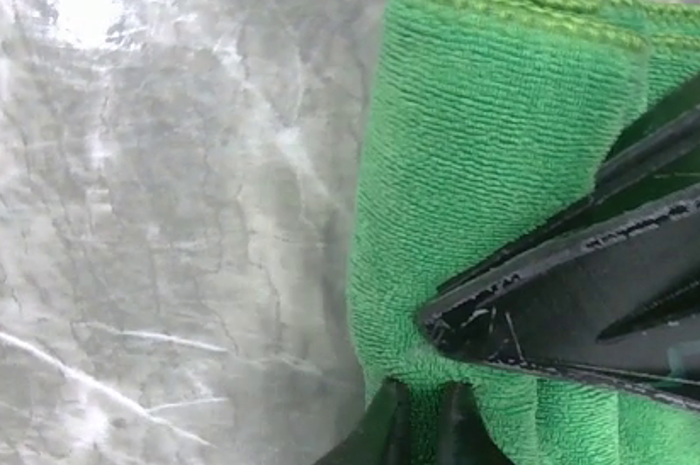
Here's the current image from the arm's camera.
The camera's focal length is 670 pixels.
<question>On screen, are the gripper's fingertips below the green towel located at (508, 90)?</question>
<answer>yes</answer>
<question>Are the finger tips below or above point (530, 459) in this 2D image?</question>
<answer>above</answer>
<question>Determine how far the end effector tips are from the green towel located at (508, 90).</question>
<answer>2.6 in</answer>
